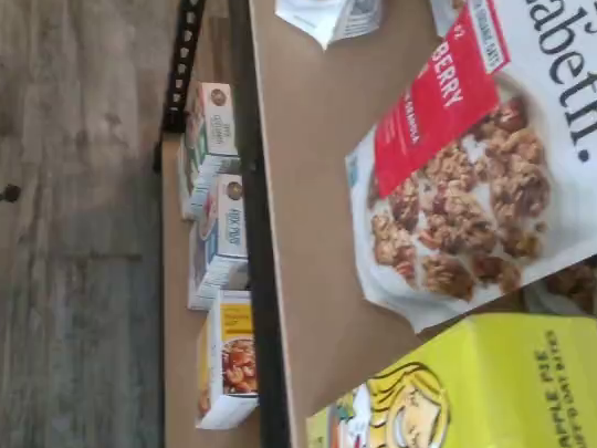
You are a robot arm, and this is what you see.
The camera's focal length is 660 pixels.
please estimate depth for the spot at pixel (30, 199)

about 1133 millimeters

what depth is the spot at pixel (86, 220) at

about 1140 millimeters

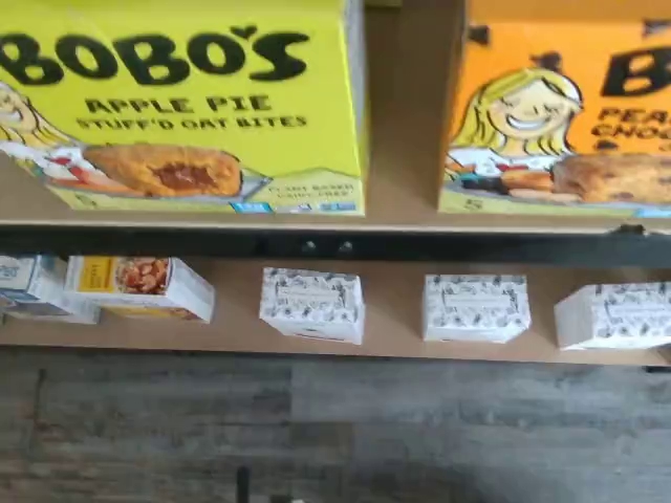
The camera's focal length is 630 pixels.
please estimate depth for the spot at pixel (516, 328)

about 778 millimeters

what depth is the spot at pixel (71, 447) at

about 1036 millimeters

